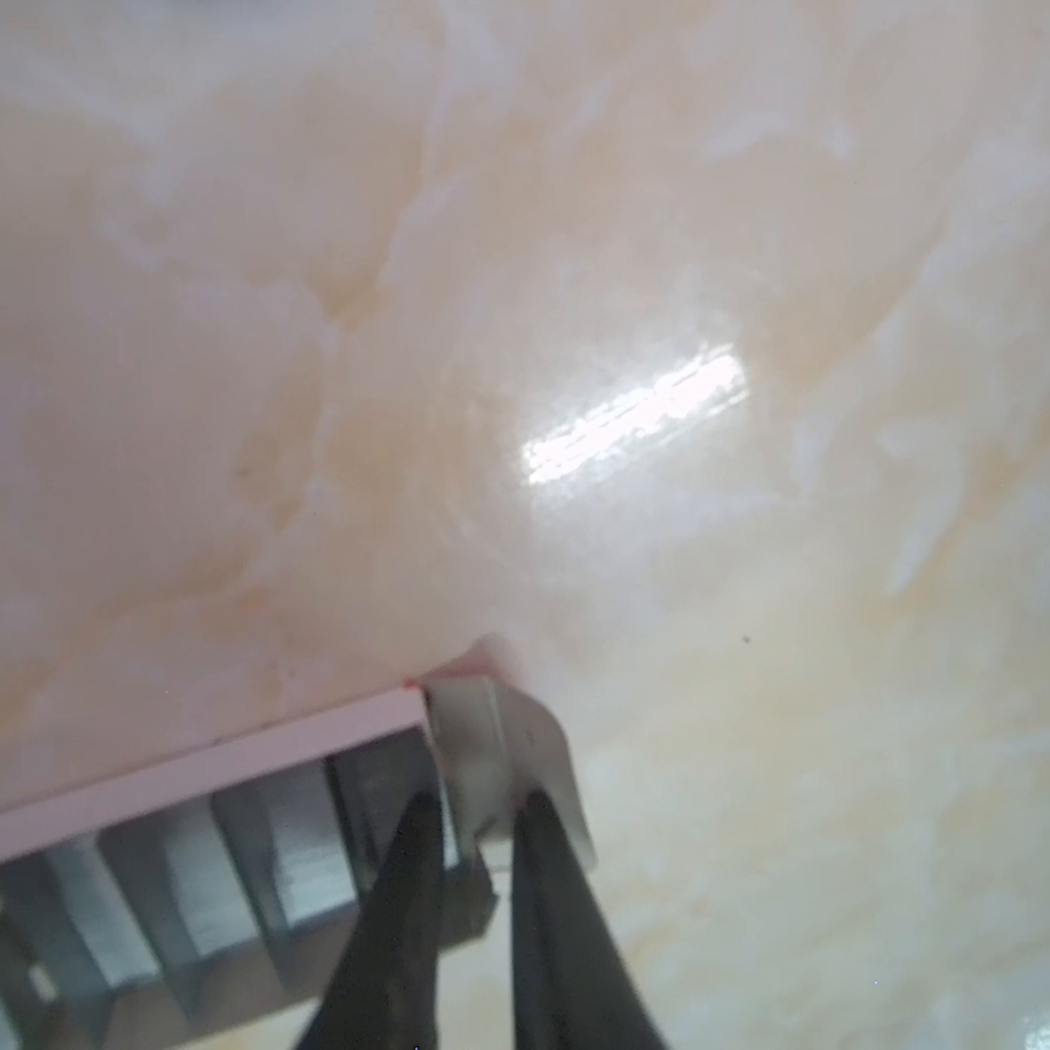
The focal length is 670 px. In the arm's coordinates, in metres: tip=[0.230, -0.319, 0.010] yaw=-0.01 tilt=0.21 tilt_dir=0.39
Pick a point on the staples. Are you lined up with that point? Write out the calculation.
Staples: at (269, 849)
Going straight down, the gripper lands at: (471, 838)
Error right in the image: about -0.026 m
Error up in the image: about 0.006 m
Image right, in the arm's axes = (cos(yaw), sin(yaw)) = (cos(-0.01), sin(-0.01)) = (1.000, -0.010)
Image up, in the arm's axes = (-sin(yaw), cos(yaw)) = (0.010, 1.000)
Move = error right * image right + error up * image up = -0.026 * (1.000, -0.010) + 0.006 * (0.010, 1.000) = (-0.026, 0.006) m
New position = tip + move = (0.230, -0.319) + (-0.026, 0.006) = (0.204, -0.313) m
Distance to move = sqrt((-0.026)^2 + 0.006^2) = 0.027 m
Lined up (within 0.02 m)? 0.027 >= 0.02, so no
